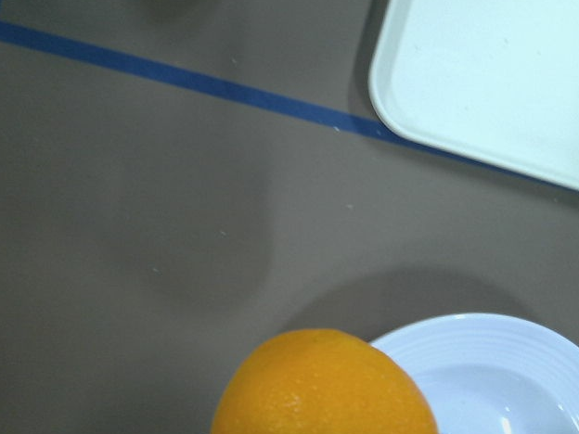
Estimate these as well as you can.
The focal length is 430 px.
Relative to the camera, the surface at (x=366, y=402) sits at a depth of 13.8 centimetres.
In camera coordinates, the orange at (x=326, y=389) has a depth of 13.9 centimetres.
Between the surface at (x=529, y=192) and the surface at (x=98, y=230), the one lying at greater depth is the surface at (x=529, y=192).
